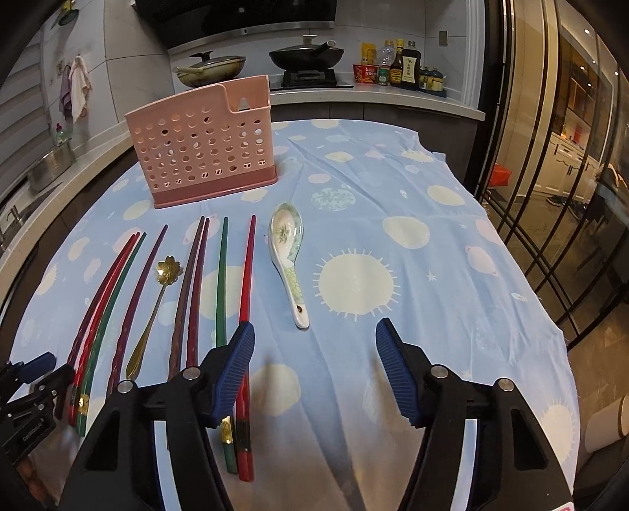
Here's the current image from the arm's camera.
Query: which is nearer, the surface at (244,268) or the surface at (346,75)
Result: Closer: the surface at (244,268)
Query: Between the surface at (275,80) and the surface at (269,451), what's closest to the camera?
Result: It looks like the surface at (269,451) is nearer.
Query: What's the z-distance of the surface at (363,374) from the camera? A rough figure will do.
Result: Close to 14 cm.
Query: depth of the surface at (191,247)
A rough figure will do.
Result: I'd estimate 22 cm.
